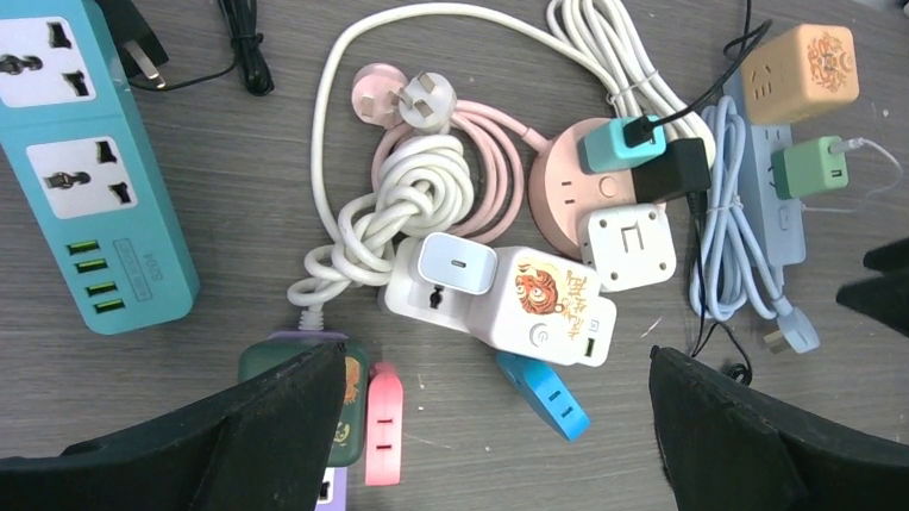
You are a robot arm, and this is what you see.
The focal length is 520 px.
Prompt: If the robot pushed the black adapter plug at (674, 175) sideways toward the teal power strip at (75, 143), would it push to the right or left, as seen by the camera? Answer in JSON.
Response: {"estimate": "left"}

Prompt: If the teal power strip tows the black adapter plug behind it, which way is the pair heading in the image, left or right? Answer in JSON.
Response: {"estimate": "left"}

